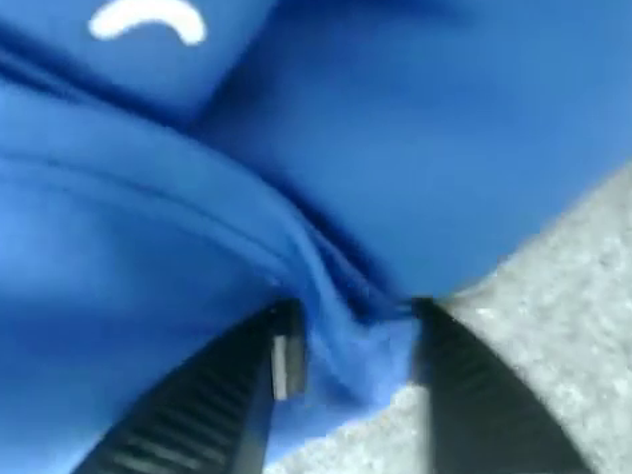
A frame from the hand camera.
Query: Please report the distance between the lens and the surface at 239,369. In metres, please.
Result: 0.106 metres.
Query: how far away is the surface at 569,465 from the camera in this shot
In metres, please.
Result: 0.084 metres.
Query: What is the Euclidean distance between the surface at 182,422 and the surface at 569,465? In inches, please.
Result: 2.2 inches.
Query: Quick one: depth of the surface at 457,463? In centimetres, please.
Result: 8.4 centimetres.
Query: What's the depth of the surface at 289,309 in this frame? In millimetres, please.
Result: 122 millimetres.
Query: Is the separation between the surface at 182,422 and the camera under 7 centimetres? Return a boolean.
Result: False
